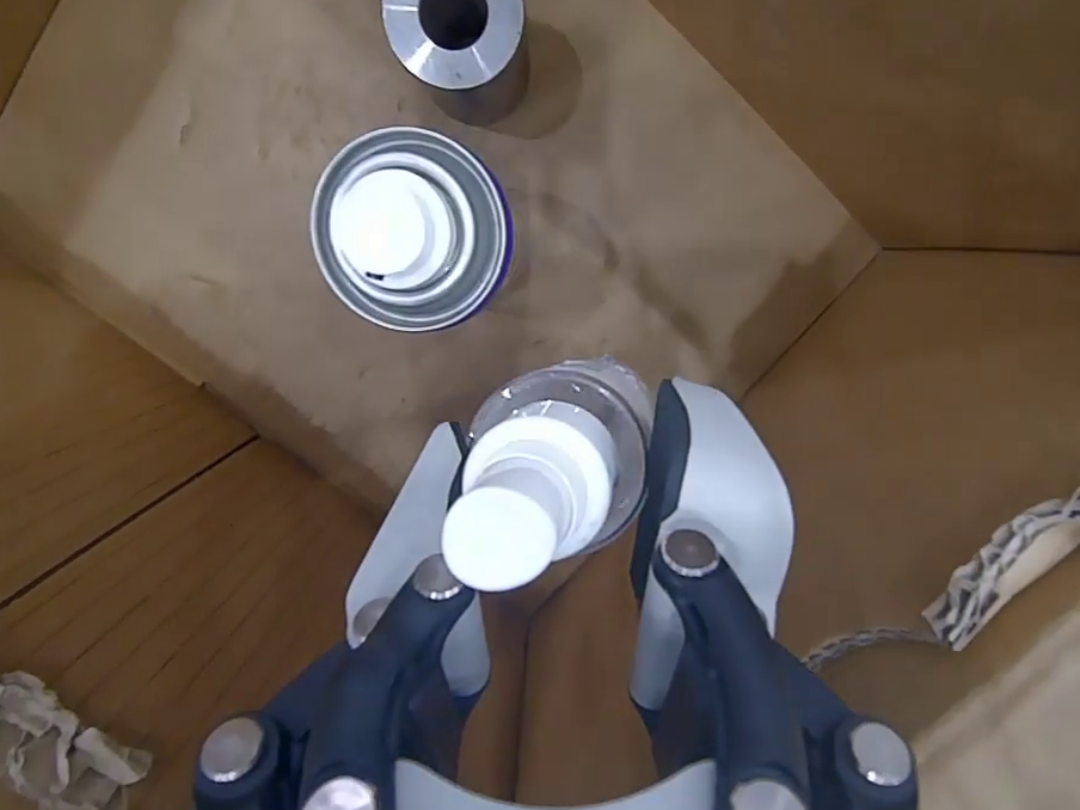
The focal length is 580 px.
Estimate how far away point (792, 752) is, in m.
0.07
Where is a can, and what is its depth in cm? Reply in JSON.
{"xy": [410, 216], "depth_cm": 12.7}
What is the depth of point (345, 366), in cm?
23.5
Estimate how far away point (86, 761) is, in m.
0.12
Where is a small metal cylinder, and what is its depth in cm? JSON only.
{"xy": [452, 1], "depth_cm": 15.7}
